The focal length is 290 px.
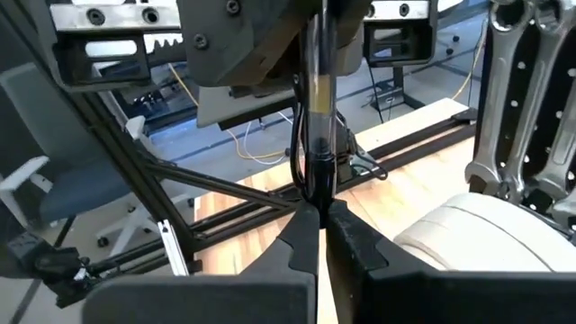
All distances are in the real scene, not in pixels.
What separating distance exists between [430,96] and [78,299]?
252.9 centimetres

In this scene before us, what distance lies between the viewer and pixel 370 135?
0.787 metres

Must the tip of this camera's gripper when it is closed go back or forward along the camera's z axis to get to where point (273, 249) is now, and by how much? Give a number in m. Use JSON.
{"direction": "back", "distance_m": 0.041}

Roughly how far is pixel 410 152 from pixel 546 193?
521 millimetres

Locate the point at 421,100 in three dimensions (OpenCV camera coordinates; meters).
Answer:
(1.044, -0.509, 2.365)

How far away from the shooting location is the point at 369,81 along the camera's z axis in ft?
9.563

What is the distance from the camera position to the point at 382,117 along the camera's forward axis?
2.335 meters

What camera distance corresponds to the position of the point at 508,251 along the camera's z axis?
0.155 m

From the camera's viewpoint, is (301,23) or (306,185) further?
(306,185)

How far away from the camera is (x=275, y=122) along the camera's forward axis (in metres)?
2.757

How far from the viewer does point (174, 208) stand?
556 mm

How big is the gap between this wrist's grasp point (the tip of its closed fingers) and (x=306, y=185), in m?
0.013

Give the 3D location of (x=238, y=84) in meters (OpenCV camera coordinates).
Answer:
(-0.023, -0.033, 0.121)

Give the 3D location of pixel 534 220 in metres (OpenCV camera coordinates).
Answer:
(0.134, 0.032, 0.161)

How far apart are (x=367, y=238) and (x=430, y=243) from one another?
12.4 centimetres

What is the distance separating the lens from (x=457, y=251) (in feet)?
0.537

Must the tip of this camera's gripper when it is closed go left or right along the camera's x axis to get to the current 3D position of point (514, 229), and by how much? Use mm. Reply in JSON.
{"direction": "right", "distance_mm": 113}

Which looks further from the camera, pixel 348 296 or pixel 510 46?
pixel 510 46

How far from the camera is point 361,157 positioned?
2.150 ft

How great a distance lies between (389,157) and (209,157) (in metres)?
2.094

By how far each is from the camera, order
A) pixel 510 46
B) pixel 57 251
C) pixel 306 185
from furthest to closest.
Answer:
1. pixel 57 251
2. pixel 510 46
3. pixel 306 185

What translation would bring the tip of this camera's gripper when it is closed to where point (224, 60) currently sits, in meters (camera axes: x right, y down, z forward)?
(-0.037, -0.058, 0.005)

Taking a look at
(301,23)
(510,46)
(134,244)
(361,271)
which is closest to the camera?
(361,271)

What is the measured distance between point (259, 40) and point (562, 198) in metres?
0.184

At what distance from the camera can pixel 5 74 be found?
146.3 centimetres

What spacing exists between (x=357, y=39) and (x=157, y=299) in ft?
0.436
